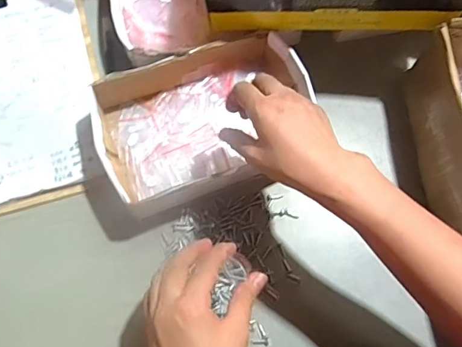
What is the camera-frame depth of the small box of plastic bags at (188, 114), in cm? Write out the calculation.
Opposite edges: (97, 156), (311, 84)
True size across the view ≈ 27.2 cm
Apparent size = √((311 - 97)² + (156 - 84)²) = 226 px
Focal length ≈ 450 px
Distance from the camera = focal length · true size / apparent size = 450 · 27.2 / 226 = 54.2 cm
